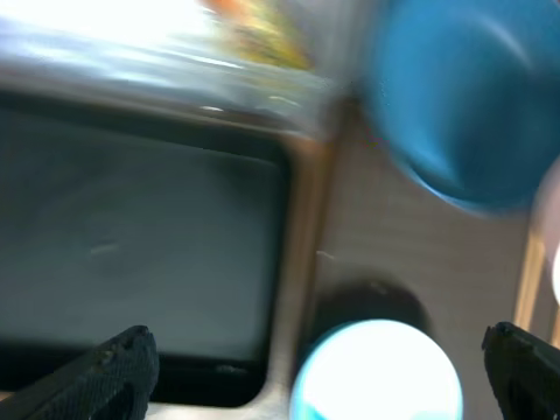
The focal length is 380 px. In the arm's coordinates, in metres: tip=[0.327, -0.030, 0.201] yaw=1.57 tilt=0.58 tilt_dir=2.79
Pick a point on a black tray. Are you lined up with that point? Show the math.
Black tray: pixel (113, 210)
Spot straight below the gripper: (257, 277)
Gap right in the image ~ -0.107 m
Gap up in the image ~ 0.049 m
Image right, in the arm's axes = (cos(yaw), sin(yaw)) = (cos(1.57), sin(1.57)) = (0.001, 1.000)
Image up, in the arm's axes = (-sin(yaw), cos(yaw)) = (-1.000, 0.001)
Move = gap right * image right + gap up * image up = -0.107 * (0.001, 1.000) + 0.049 * (-1.000, 0.001) = (-0.049, -0.107) m
Target = tip + move = (0.327, -0.030) + (-0.049, -0.107) = (0.278, -0.137) m
Length of the move = sqrt((-0.049)**2 + (-0.107)**2) = 0.118 m
Lined up (within 0.02 m)? 0.118 >= 0.02, so no
